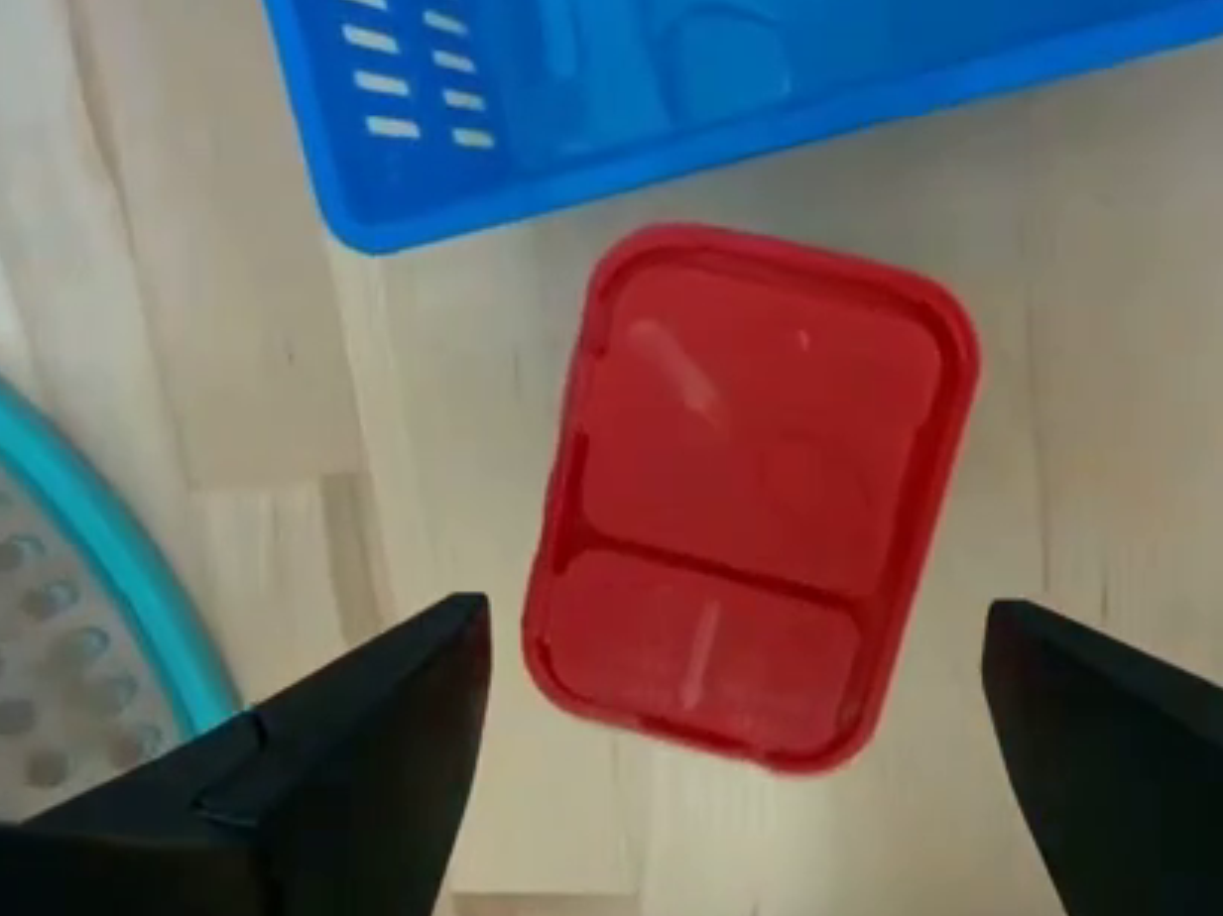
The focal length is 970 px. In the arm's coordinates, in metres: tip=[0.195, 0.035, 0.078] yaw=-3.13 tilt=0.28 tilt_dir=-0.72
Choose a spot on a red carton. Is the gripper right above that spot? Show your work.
Red carton: at (748, 489)
Spot straight below the gripper: (744, 612)
Error right in the image: about 0.000 m
Error up in the image: about 0.016 m
Image right, in the arm's axes = (cos(yaw), sin(yaw)) = (cos(-3.13), sin(-3.13)) = (-1.000, -0.012)
Image up, in the arm's axes = (-sin(yaw), cos(yaw)) = (0.012, -1.000)
Move = error right * image right + error up * image up = 0.000 * (-1.000, -0.012) + 0.016 * (0.012, -1.000) = (0.000, -0.016) m
Goal = tip + move = (0.195, 0.035) + (0.000, -0.016) = (0.195, 0.019) m
Distance to move = sqrt(0.000^2 + (-0.016)^2) = 0.016 m
Lined up (within 0.02 m)? 0.016 < 0.02, so yes
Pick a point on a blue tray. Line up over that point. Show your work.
Blue tray: at (876, 46)
Spot straight below the gripper: (744, 612)
Error right in the image: about 0.014 m
Error up in the image: about 0.086 m
Image right, in the arm's axes = (cos(yaw), sin(yaw)) = (cos(-3.13), sin(-3.13)) = (-1.000, -0.012)
Image up, in the arm's axes = (-sin(yaw), cos(yaw)) = (0.012, -1.000)
Move = error right * image right + error up * image up = 0.014 * (-1.000, -0.012) + 0.086 * (0.012, -1.000) = (-0.013, -0.086) m
Goal = tip + move = (0.195, 0.035) + (-0.013, -0.086) = (0.182, -0.051) m
Distance to move = sqrt((-0.013)^2 + (-0.086)^2) = 0.087 m
Lined up before the move (within 0.02 m)? 0.087 >= 0.02, so no
